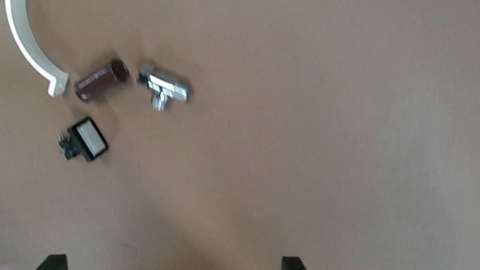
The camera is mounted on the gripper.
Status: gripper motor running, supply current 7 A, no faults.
How far is it from the maroon cylinder at [102, 80] over to the black switch at [84, 139], in cm? Use a full sentence.
The vector from the maroon cylinder at [102, 80] to the black switch at [84, 139] has a length of 8.2 cm.
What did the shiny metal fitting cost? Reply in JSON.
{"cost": null, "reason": "The photo can't show what it cost."}
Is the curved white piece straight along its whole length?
No, the white piece is curved like an arc.
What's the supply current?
7 A
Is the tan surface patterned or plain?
The tan surface is mostly plain, with soft shadows across it.
Tell me the actual length of the maroon cylinder at [102, 80]. Measure in cm. Use a full sentence.
Measured along its longest side, the maroon cylinder at [102, 80] is about 6.7 cm.
Planning a pinch grasp on the maroon cylinder at [102, 80]: how wide is it, in cm? Use a full sentence.
The span of the maroon cylinder at [102, 80] from edge to edge is 2.6 cm.
